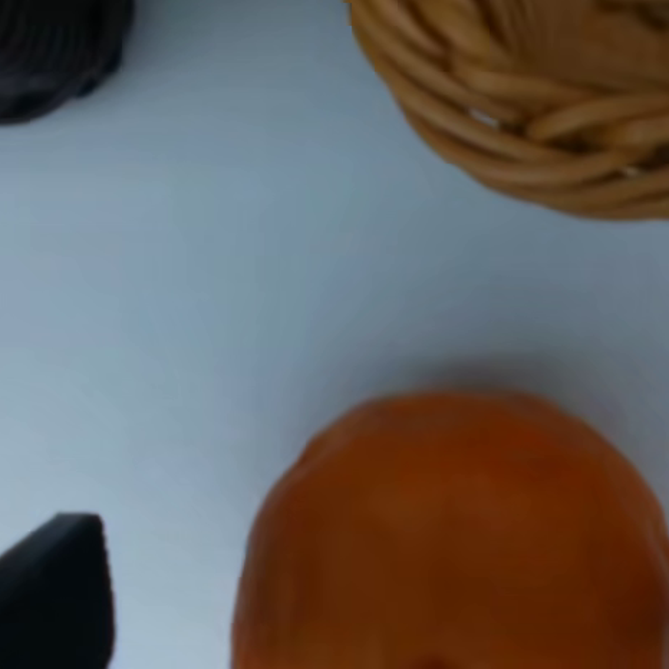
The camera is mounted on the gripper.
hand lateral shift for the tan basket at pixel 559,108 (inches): right: 0.7
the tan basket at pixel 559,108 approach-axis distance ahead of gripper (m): 0.018
